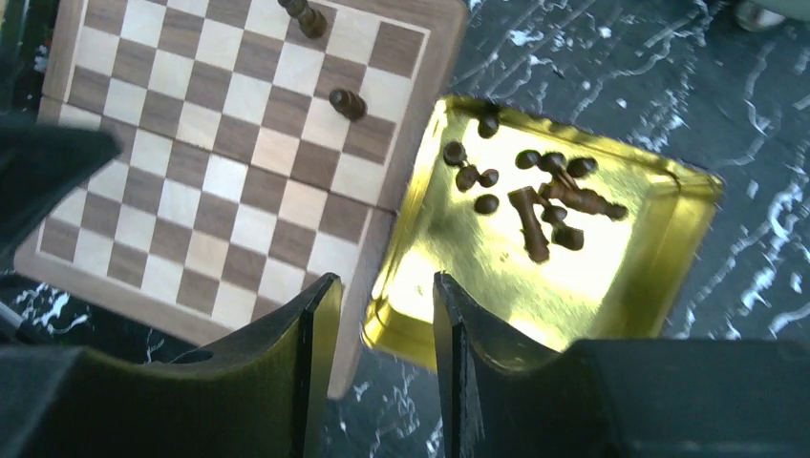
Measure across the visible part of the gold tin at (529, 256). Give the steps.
Real size ≈ 17.0 cm
Edges: (401, 214), (672, 303)
Size in pixels = √((672 − 401)² + (303 − 214)²) = 285 px
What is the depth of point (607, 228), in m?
0.282
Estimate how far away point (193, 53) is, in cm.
29.1
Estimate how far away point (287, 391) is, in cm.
8.4
